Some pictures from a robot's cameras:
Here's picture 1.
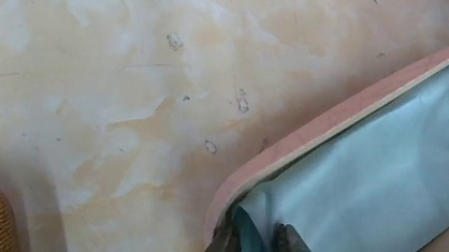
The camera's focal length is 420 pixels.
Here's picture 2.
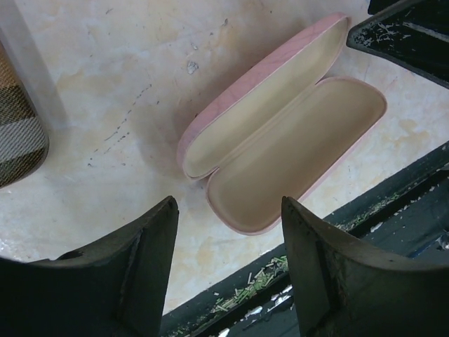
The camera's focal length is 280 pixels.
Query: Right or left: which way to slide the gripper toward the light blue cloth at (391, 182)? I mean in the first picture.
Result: right
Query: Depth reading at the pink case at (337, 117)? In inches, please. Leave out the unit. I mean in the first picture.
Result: 6.5
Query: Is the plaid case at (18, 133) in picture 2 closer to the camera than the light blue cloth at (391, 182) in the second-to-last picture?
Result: yes
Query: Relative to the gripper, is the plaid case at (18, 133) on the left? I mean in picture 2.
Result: yes
